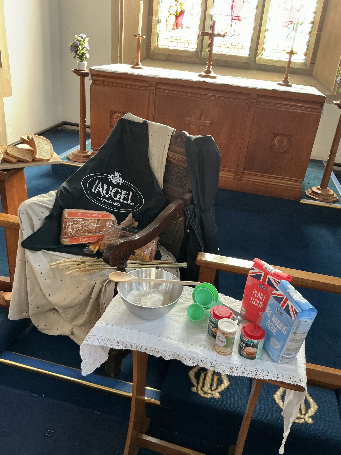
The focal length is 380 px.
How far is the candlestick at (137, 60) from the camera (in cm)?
395.6
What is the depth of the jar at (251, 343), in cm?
116.1
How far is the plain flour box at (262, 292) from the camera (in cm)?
127.6
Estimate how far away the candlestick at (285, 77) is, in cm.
370.1
